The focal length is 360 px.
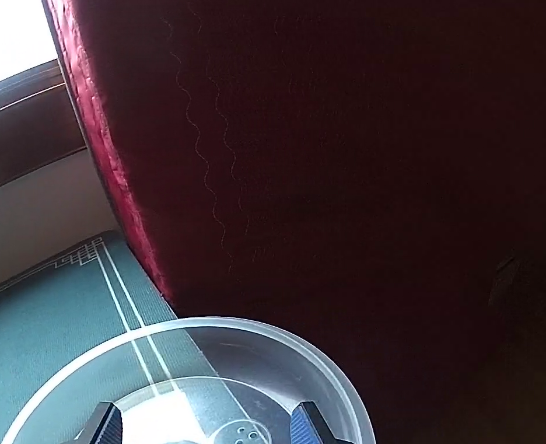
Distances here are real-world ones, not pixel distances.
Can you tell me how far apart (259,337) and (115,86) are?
0.755ft

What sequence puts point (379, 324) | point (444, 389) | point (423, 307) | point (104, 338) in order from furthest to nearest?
1. point (444, 389)
2. point (423, 307)
3. point (379, 324)
4. point (104, 338)

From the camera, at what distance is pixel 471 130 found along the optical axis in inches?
21.05

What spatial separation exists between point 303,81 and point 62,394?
1.126 feet

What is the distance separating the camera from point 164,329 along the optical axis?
0.796ft

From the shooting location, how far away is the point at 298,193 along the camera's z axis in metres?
0.371

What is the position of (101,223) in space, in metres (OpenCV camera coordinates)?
(-0.275, -0.007, 0.539)

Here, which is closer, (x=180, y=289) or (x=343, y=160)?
(x=180, y=289)

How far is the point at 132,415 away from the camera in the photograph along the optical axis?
0.206 meters

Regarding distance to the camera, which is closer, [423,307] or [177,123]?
[177,123]

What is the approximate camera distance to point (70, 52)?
32.6 centimetres

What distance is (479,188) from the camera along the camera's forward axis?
0.604m

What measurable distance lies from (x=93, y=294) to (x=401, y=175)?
40.8 centimetres

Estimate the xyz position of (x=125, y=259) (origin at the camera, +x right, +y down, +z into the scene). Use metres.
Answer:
(-0.190, 0.045, 0.436)

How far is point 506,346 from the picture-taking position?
99.5 cm

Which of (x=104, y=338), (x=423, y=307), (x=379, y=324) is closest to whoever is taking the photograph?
(x=104, y=338)

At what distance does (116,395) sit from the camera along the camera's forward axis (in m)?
0.224

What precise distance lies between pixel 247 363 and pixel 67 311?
24.1 cm

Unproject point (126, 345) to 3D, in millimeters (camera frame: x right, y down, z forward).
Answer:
(-107, 89, 236)

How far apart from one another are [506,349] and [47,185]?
133.3 cm

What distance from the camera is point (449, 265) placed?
60.9 centimetres

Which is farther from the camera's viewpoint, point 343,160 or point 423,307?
point 423,307

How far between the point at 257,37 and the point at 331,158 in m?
0.147
